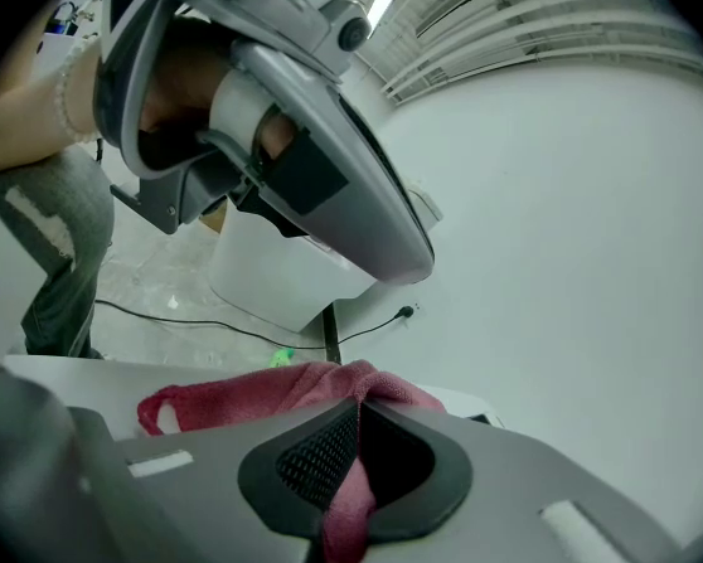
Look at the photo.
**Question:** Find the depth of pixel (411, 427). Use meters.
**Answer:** 0.061 meters.

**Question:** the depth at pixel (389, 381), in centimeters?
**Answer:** 10.3 centimeters.

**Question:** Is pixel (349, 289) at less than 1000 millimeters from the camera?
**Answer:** Yep.

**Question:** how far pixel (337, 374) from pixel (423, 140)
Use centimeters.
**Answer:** 175.0 centimeters.

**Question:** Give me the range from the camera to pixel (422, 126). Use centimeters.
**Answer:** 147.3 centimeters.

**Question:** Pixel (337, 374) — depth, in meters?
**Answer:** 0.116 meters.

